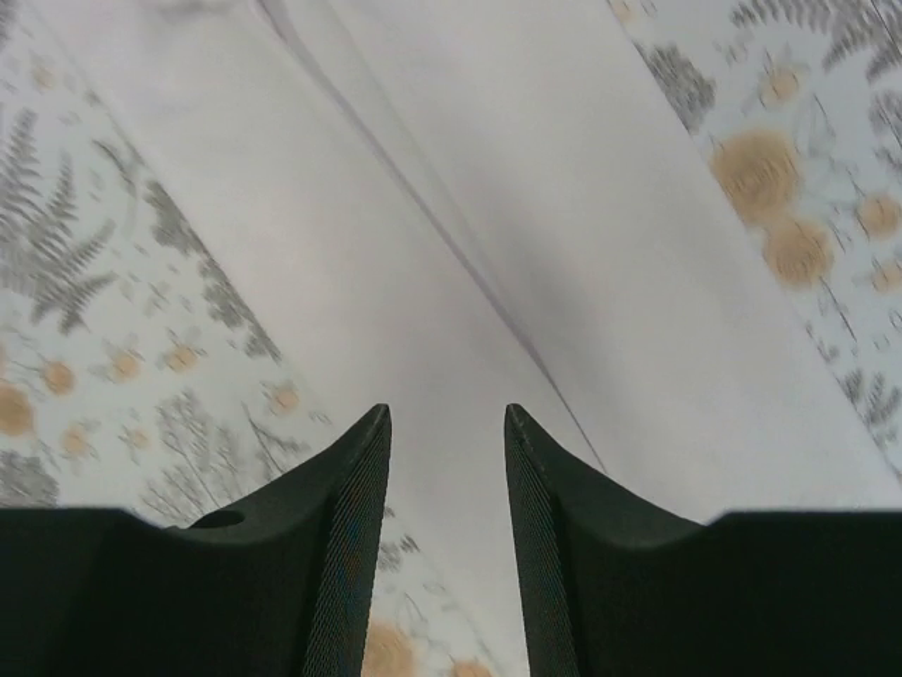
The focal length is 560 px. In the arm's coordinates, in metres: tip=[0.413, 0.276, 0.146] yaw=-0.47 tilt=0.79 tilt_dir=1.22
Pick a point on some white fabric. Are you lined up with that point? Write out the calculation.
White fabric: pixel (599, 226)
Spot straight below the gripper: (482, 359)
Error right in the image: about 0.056 m
Error up in the image: about 0.064 m
Image right, in the arm's axes = (cos(yaw), sin(yaw)) = (cos(-0.47), sin(-0.47)) = (0.892, -0.453)
Image up, in the arm's axes = (-sin(yaw), cos(yaw)) = (0.453, 0.892)
Move = error right * image right + error up * image up = 0.056 * (0.892, -0.453) + 0.064 * (0.453, 0.892) = (0.079, 0.032) m
New position = tip + move = (0.413, 0.276) + (0.079, 0.032) = (0.492, 0.308) m
Distance to move = sqrt(0.079^2 + 0.032^2) = 0.085 m
Lined up (within 0.02 m)? 0.085 >= 0.02, so no
